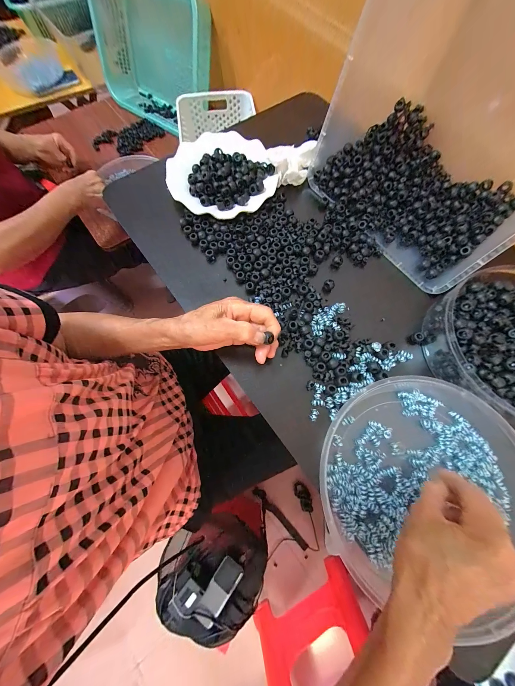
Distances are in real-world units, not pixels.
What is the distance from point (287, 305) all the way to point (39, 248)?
0.558 meters

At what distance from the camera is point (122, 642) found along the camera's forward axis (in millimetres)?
813

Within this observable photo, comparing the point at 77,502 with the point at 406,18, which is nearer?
the point at 77,502

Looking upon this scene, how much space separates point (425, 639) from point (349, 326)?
0.285 meters

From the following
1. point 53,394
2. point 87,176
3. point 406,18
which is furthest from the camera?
point 87,176

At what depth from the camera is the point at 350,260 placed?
0.365 m

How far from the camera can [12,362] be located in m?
0.188

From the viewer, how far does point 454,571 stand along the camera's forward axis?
6.90 inches

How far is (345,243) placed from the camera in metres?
0.364

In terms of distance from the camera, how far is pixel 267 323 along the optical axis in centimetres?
27.6

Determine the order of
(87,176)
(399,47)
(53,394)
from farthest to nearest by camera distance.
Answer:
(87,176)
(399,47)
(53,394)

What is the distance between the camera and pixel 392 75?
0.306 meters

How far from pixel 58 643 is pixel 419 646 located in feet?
0.806

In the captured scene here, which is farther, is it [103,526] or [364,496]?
[364,496]

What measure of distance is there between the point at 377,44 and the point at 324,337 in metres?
0.343

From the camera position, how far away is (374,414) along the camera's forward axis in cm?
29.6

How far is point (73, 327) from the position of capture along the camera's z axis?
32.6 cm

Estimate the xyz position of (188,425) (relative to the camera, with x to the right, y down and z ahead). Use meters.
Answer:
(-0.125, 0.149, 0.416)

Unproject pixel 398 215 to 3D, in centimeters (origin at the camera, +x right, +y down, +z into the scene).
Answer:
(22.7, -20.7, 37.4)

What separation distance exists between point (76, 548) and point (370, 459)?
29.0cm

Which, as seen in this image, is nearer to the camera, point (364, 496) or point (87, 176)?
point (364, 496)

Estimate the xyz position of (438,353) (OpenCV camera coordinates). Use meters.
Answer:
(0.246, 0.014, 0.314)

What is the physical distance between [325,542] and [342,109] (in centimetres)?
122.6
